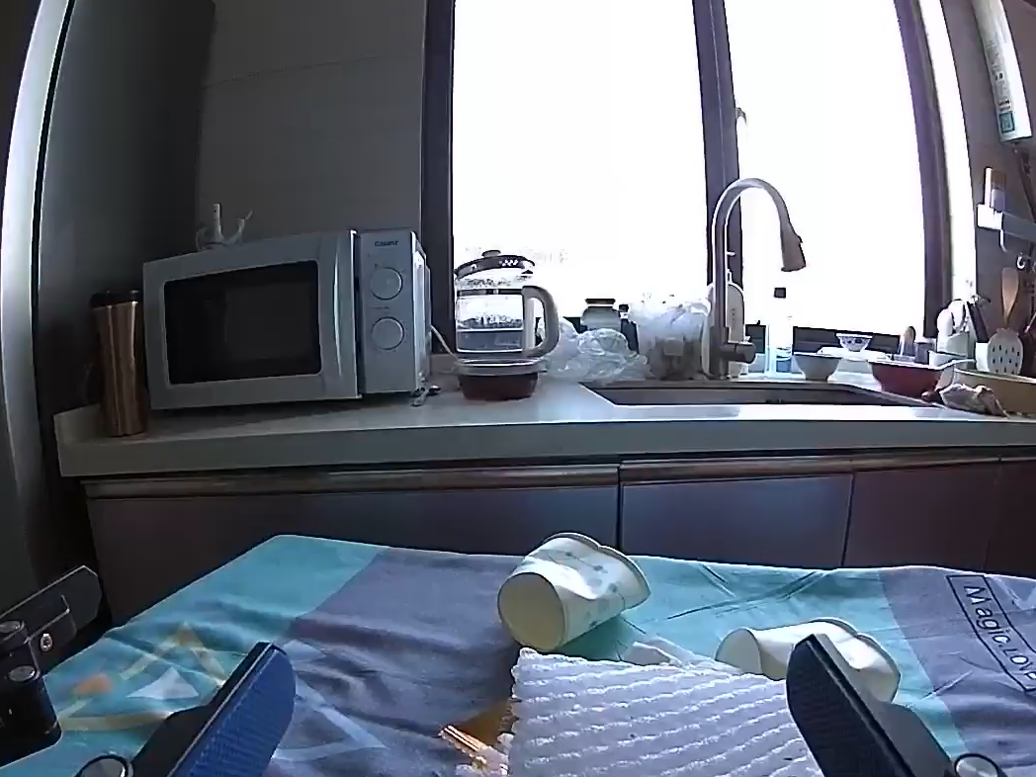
> Measuring x from the photo's centre, increasing to the left, is the microwave at (321, 313)'s horizontal error negative or positive?
A: positive
B: negative
A
> If air were blown at the microwave at (321, 313) from the outside inward toward the photo's middle, which way would the microwave at (321, 313) be pushed, left or right?
A: left
B: right
B
